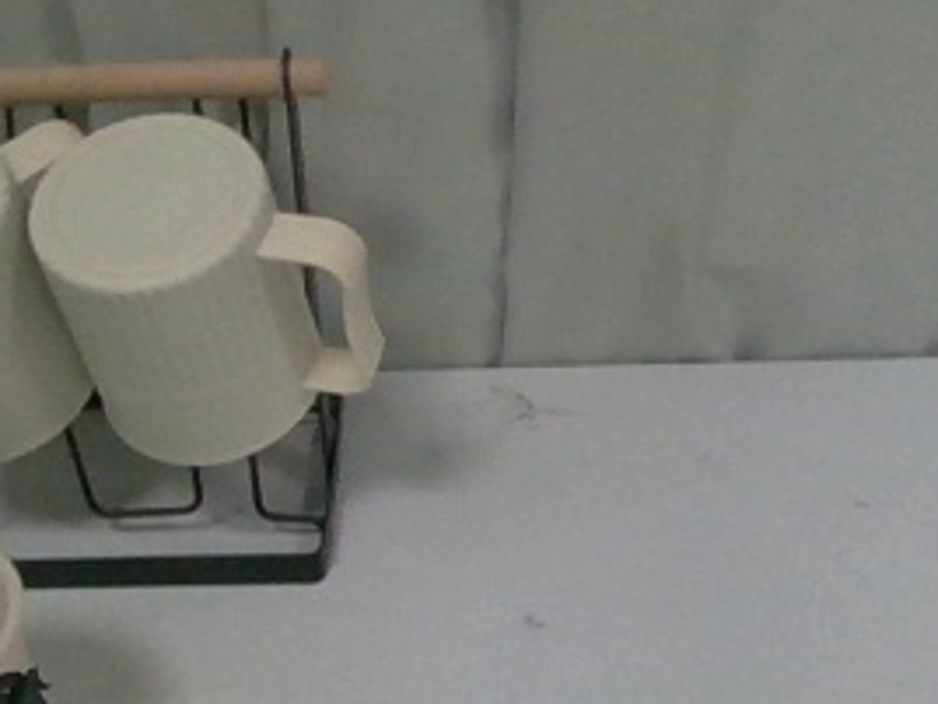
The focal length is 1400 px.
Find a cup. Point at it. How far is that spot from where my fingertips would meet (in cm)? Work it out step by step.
Where the fingertips would meet: pixel (555, 680), depth ≈ 10.0 cm
Cup: pixel (176, 264), depth ≈ 41.6 cm
Ahead = object depth - fingertip depth = 41.6 - 10.0 = 31.6 cm
Right of the fingertips ≈ -8.8 cm
Down from the fingertips ≈ -5.3 cm
Distance = sqrt(ahead^2 + right^2 + down^2) = sqrt(31.6^2 + (-8.8)^2 + (-5.3)^2) = 33.2 cm
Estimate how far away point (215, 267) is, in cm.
41.7
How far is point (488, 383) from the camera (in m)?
0.629
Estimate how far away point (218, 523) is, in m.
0.538
